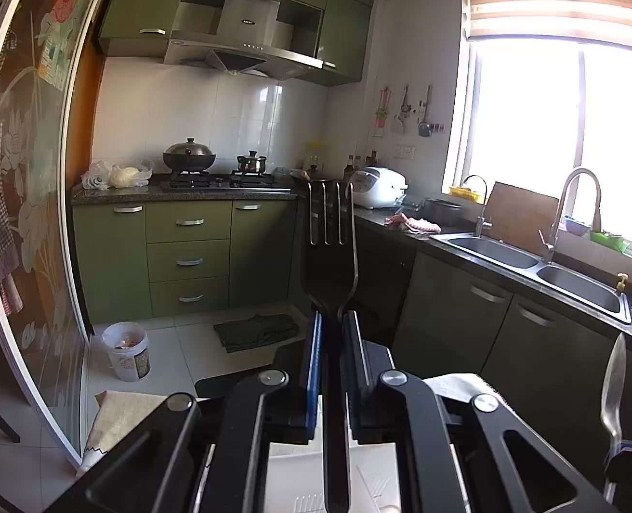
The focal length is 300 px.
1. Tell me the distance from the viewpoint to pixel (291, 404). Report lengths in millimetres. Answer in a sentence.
The range from the camera to pixel (291, 404) is 73 millimeters.
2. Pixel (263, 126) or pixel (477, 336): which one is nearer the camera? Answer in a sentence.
Of pixel (263, 126) and pixel (477, 336), the camera is closer to pixel (477, 336).
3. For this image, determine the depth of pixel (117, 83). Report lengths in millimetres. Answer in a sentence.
Pixel (117, 83) lies at roughly 1322 millimeters from the camera.
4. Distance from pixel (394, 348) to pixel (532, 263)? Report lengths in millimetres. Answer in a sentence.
The vector from pixel (532, 263) to pixel (394, 348) has a length of 675 millimeters.
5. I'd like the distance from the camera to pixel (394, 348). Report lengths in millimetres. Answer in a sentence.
From where the picture was taken, pixel (394, 348) is about 1167 millimeters away.
